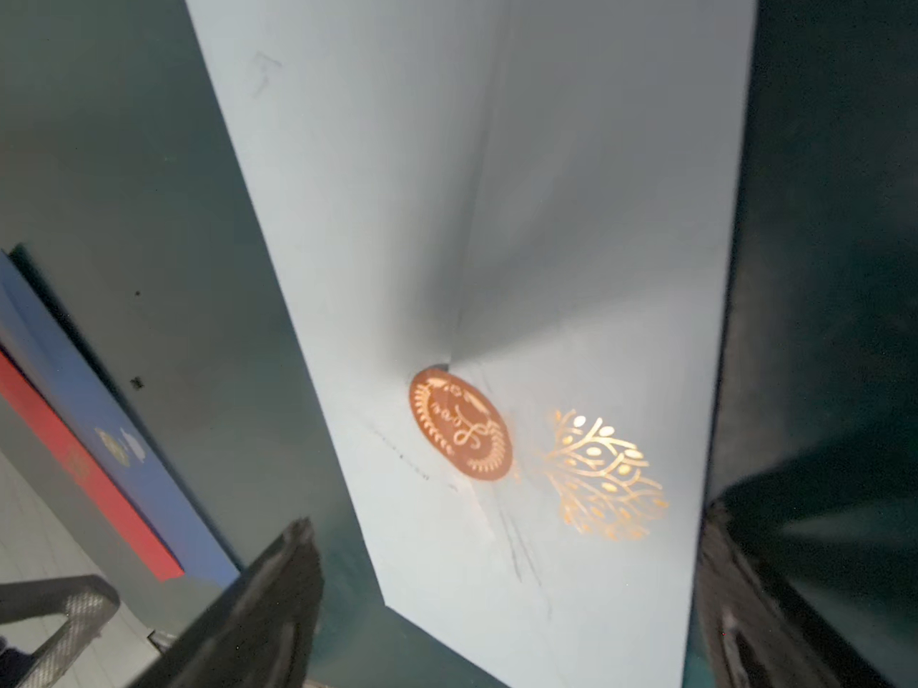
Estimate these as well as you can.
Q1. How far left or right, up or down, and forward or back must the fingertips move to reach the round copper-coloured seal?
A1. 10mm to the left, 6mm up and 28mm forward from the fingertips.

